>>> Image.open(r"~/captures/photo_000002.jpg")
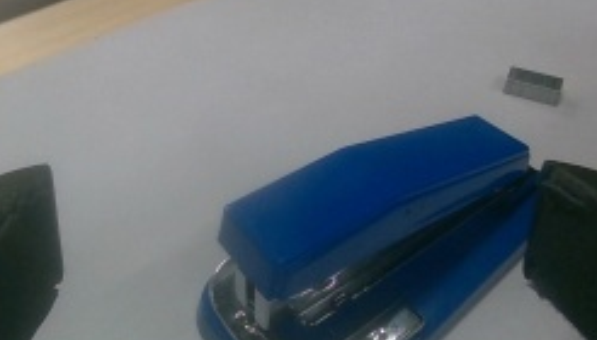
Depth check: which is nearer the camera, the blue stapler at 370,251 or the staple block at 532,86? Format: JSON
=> {"answer": "blue stapler"}
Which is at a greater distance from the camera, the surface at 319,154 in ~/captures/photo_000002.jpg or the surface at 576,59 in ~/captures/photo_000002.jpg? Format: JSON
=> {"answer": "surface at 576,59 in ~/captures/photo_000002.jpg"}
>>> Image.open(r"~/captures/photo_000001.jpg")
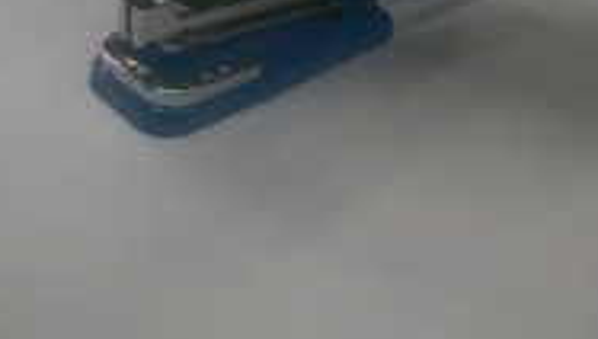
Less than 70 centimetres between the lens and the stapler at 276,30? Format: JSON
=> {"answer": true}
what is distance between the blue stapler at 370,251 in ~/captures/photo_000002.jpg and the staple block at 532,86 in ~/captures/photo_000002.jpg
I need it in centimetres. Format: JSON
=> {"answer_cm": 16.0}
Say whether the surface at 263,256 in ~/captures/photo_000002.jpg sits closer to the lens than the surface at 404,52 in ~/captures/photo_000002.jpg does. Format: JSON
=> {"answer": true}
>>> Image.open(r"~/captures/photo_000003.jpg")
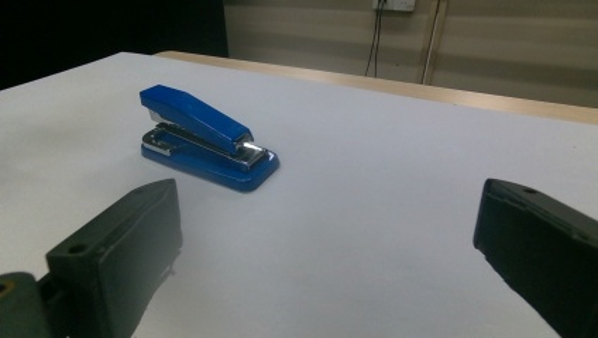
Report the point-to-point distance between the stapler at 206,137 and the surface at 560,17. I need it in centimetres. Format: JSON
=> {"answer_cm": 144.2}
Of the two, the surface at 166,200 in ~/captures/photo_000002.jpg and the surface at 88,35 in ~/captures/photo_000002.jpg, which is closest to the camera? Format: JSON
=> {"answer": "surface at 166,200 in ~/captures/photo_000002.jpg"}
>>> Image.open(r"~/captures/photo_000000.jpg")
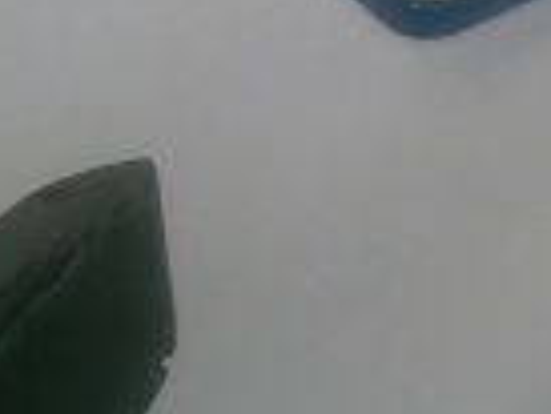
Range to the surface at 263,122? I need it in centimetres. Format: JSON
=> {"answer_cm": 23.7}
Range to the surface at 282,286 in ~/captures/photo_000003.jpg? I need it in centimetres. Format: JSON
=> {"answer_cm": 17.6}
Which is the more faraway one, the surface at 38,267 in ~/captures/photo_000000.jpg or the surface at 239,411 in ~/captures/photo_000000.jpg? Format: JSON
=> {"answer": "surface at 239,411 in ~/captures/photo_000000.jpg"}
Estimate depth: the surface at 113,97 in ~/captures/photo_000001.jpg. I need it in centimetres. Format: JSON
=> {"answer_cm": 25.9}
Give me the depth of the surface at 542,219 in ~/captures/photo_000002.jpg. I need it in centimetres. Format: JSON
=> {"answer_cm": 9.2}
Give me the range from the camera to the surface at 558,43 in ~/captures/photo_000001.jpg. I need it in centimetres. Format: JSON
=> {"answer_cm": 34.5}
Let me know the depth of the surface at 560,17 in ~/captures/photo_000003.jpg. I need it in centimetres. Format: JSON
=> {"answer_cm": 111.2}
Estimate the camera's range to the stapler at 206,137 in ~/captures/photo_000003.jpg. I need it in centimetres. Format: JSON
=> {"answer_cm": 25.1}
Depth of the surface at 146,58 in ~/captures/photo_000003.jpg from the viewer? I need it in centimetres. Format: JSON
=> {"answer_cm": 55.1}
